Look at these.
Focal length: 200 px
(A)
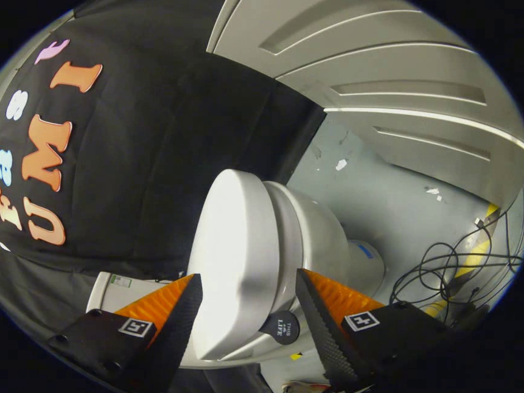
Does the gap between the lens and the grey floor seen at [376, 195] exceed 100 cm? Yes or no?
no
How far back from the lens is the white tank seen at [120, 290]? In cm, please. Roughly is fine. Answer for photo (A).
around 43 cm
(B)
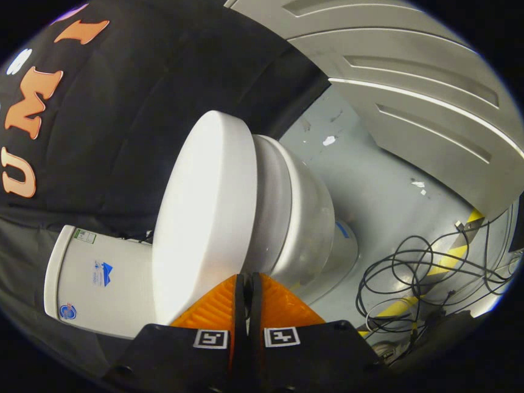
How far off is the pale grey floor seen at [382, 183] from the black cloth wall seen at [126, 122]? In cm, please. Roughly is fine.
around 113 cm
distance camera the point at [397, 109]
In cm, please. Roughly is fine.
around 26 cm
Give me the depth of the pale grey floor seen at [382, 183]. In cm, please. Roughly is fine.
around 55 cm
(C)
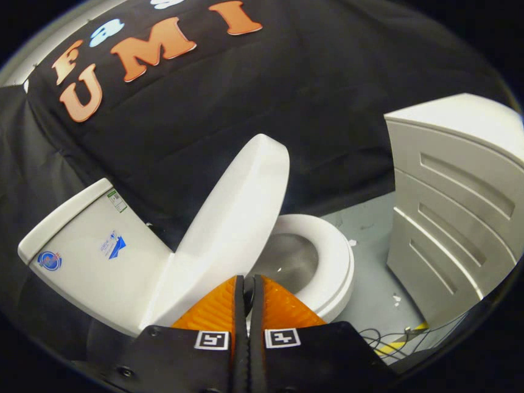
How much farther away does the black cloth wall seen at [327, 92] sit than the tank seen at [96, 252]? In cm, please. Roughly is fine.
around 48 cm
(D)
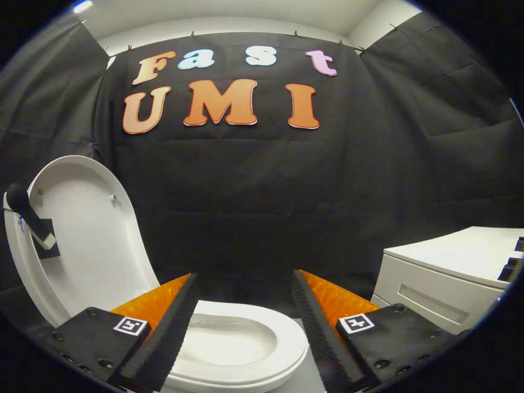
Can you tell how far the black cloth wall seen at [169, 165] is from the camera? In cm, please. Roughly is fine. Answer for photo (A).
around 94 cm
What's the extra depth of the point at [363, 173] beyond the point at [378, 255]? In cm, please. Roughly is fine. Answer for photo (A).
around 21 cm
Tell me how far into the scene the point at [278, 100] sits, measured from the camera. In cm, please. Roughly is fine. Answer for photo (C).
around 85 cm
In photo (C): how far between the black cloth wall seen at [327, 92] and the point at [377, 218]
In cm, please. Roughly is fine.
around 80 cm
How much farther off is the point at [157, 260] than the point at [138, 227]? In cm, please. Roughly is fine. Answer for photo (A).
around 17 cm
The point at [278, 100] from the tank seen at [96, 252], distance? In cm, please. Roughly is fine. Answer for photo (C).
around 100 cm
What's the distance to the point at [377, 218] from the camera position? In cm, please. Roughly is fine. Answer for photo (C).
around 93 cm
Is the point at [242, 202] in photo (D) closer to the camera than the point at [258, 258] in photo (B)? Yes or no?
no
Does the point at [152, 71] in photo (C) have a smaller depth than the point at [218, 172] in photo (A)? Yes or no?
yes
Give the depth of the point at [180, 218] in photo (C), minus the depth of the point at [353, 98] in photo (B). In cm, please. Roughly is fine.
83 cm
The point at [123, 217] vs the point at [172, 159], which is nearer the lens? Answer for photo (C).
the point at [123, 217]
